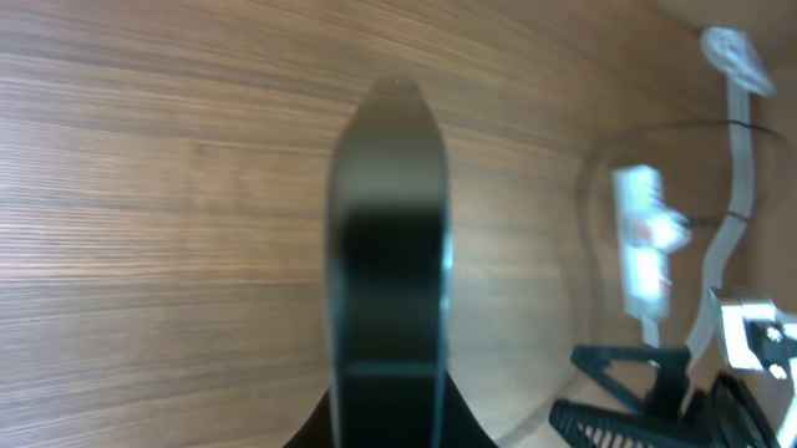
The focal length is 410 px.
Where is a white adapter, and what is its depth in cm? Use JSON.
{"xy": [651, 225], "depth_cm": 49.8}
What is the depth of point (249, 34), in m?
0.307
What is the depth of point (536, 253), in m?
0.459
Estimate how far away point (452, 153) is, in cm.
40.0
